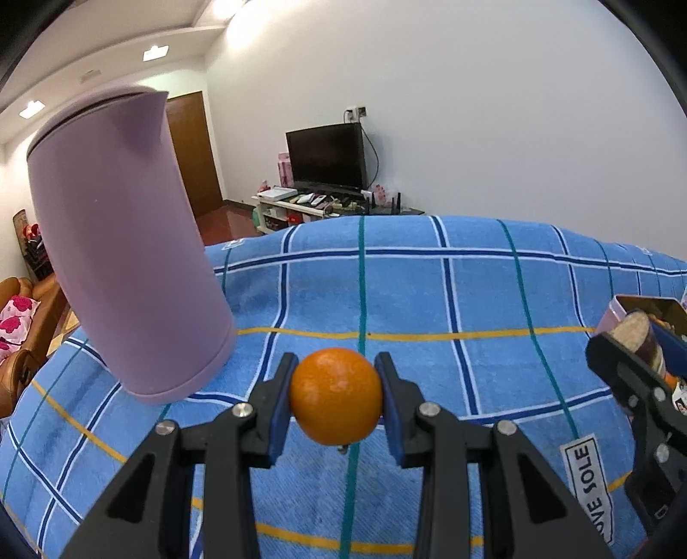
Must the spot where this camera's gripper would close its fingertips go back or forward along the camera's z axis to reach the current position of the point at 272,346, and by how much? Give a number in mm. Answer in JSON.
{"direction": "forward", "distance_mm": 80}

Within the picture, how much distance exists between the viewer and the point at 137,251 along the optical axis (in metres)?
0.127

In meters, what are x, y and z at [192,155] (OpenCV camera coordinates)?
(-2.228, -2.148, 3.225)

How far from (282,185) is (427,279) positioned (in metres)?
2.320

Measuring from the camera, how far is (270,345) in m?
0.212

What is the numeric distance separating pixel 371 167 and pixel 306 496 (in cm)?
175.4

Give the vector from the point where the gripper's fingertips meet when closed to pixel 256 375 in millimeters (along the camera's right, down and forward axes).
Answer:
(-62, 28, 60)

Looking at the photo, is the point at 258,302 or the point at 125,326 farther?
the point at 258,302

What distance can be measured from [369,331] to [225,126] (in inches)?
152.58

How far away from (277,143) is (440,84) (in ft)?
5.638

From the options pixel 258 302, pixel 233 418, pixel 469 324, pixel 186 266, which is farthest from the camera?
pixel 258 302

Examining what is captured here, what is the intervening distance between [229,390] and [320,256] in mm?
145

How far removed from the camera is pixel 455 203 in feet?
4.161

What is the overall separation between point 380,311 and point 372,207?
1.331 m

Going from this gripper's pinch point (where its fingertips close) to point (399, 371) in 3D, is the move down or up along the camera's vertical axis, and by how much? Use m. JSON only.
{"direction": "down", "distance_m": 0.021}

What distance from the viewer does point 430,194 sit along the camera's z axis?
53.68 inches

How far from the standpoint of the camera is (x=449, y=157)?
3.790 ft

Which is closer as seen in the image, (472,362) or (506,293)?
(472,362)

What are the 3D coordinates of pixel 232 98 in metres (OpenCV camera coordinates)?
(-1.304, -2.457, 2.425)

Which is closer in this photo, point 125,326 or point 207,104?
point 125,326

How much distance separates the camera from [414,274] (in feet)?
0.748

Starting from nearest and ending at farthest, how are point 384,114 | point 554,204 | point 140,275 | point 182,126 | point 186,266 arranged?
1. point 140,275
2. point 186,266
3. point 554,204
4. point 384,114
5. point 182,126

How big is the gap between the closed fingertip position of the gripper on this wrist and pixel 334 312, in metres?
0.103

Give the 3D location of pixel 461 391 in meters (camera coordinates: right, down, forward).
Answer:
(0.087, 0.068, 0.159)

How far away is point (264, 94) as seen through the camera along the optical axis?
1967 mm

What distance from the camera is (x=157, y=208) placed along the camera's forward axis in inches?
5.25

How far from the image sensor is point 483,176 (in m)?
1.071
